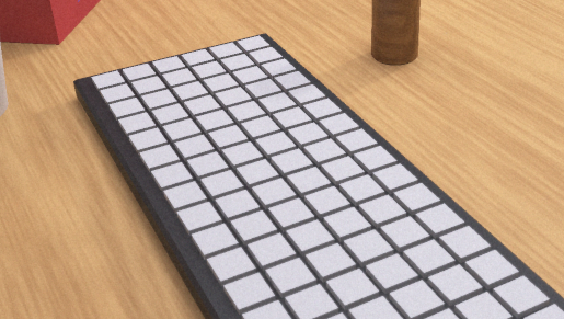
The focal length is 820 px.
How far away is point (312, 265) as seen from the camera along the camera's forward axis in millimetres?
352

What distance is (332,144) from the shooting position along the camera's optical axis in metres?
0.428

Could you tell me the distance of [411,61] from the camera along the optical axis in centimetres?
53.4

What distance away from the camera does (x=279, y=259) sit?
0.355 m

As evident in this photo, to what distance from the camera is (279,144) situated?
16.94 inches

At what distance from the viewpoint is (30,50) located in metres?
0.575

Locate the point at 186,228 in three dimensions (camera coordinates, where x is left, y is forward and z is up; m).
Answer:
(0.043, 0.378, -0.031)

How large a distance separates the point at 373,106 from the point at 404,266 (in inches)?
6.41

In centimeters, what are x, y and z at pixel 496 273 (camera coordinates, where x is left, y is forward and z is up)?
(-9.0, 34.0, -4.8)

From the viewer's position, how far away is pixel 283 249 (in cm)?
36.1

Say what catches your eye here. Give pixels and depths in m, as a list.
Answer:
- keyboard (333, 242): 0.365 m
- cylinder (395, 7): 0.508 m

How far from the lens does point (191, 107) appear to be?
0.466m
